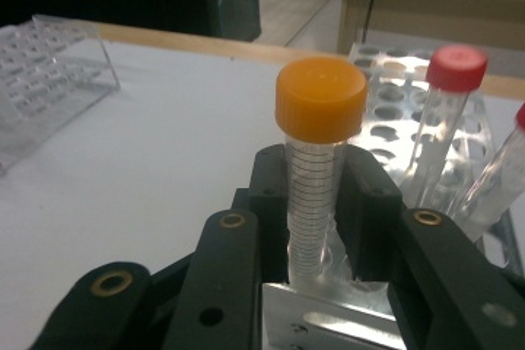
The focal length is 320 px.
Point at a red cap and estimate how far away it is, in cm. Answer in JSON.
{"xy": [457, 67], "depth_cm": 12.0}
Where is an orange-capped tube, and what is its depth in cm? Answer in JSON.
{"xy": [321, 86], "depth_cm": 6.4}
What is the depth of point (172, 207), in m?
0.245
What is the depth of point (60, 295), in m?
0.195
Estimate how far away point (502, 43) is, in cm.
127.6
